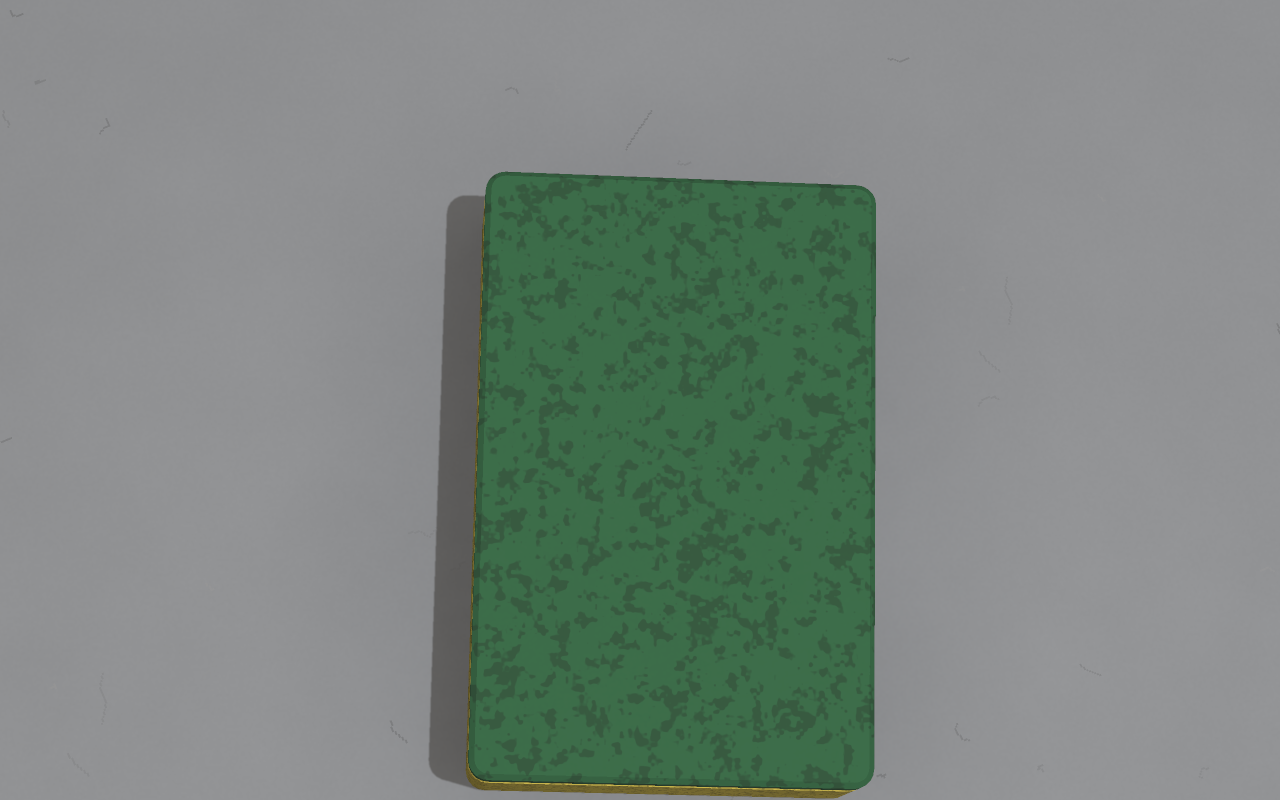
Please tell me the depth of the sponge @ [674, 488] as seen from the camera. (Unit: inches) 20.0 in
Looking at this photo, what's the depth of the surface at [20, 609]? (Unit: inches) 20.7 in
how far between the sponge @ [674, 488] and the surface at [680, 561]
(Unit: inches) 0.5 in
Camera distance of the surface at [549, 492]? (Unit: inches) 19.9 in
